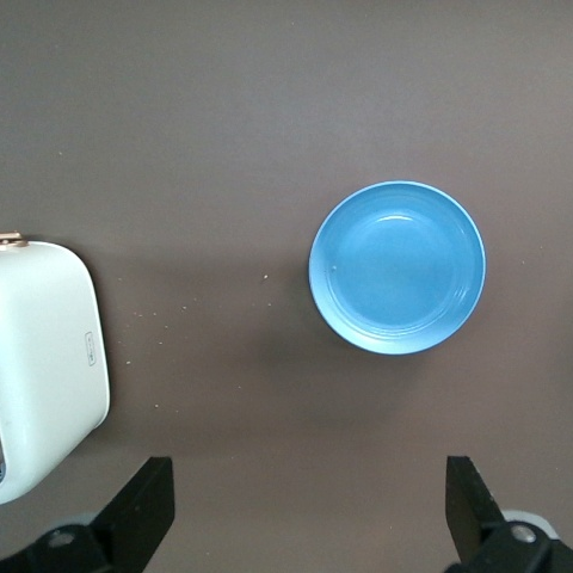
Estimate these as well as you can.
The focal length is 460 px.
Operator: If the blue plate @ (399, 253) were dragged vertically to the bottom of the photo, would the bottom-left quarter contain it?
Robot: no
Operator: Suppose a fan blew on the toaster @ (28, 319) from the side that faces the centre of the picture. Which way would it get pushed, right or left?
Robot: left
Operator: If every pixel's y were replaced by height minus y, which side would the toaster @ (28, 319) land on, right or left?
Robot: left
